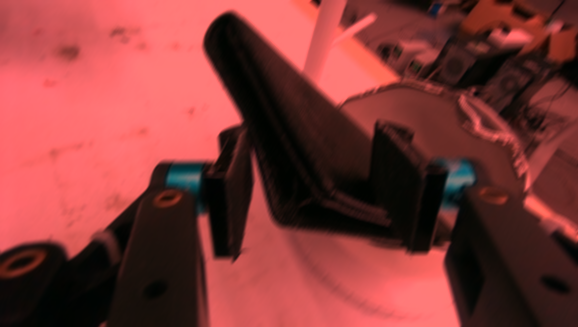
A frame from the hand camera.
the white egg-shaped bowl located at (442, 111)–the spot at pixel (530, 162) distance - 1.454m.
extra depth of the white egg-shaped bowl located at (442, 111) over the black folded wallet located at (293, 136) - 0.113m.
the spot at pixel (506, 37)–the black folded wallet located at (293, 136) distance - 1.670m.
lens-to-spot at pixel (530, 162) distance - 1.301m.
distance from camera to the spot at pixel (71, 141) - 0.250m.
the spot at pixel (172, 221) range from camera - 0.065m.
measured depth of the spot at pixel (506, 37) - 1.328m.
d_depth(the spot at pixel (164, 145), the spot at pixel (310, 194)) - 0.165m.
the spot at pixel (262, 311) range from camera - 0.195m.
